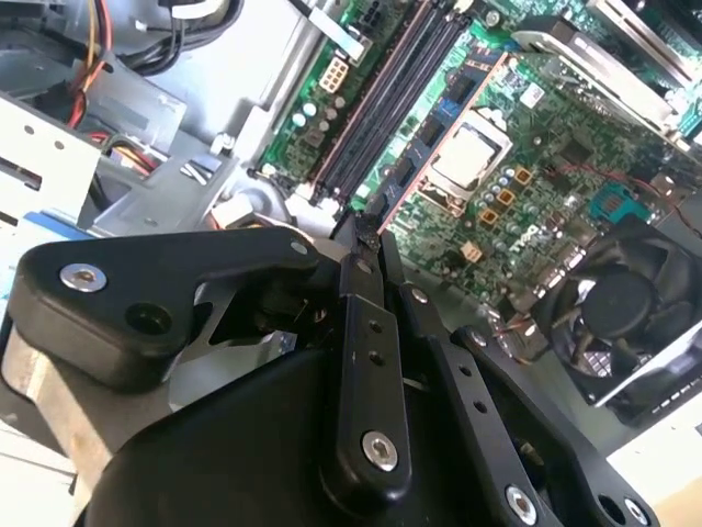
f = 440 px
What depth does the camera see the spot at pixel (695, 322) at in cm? 20.6 cm
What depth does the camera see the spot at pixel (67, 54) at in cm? 24.3 cm
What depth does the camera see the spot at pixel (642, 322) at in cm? 23.2 cm
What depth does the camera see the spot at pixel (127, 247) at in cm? 8.1 cm
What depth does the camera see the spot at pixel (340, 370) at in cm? 7.7 cm
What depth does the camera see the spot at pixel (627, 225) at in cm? 27.1 cm
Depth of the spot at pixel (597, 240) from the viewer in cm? 29.2 cm
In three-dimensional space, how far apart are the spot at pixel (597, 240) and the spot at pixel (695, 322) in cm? 9.6 cm
